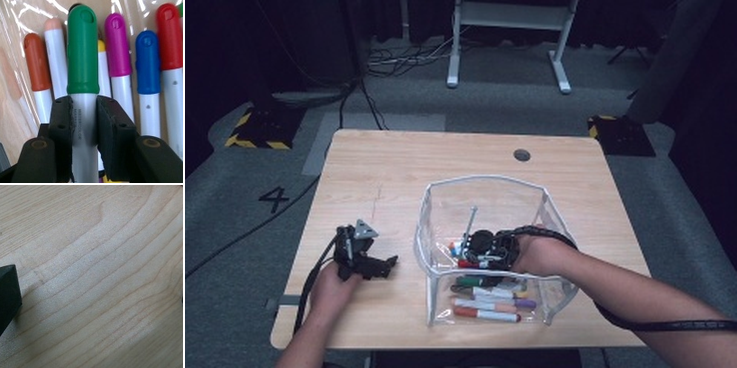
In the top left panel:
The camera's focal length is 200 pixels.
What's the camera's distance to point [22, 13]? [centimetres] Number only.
16.1
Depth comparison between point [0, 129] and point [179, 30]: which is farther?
point [0, 129]
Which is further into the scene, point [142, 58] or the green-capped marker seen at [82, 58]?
point [142, 58]
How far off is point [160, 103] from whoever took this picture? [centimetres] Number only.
17.3
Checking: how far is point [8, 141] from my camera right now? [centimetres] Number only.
18.4
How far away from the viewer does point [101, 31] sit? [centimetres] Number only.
16.2
